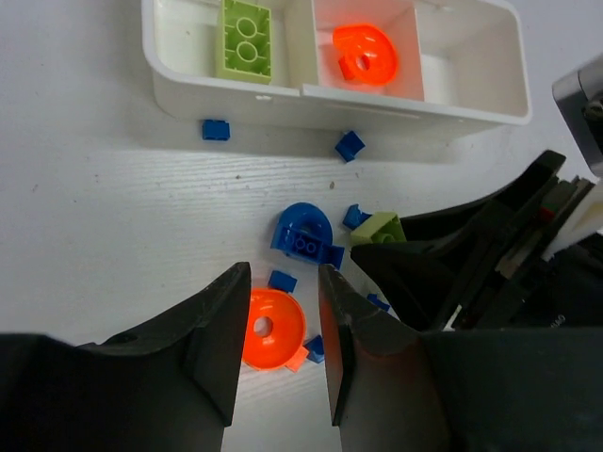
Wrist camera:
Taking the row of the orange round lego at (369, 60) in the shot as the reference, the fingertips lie below it.
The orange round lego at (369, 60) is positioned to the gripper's right.
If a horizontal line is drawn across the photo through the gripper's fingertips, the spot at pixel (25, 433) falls below it.
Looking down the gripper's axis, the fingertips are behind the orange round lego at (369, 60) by 18.6 cm.
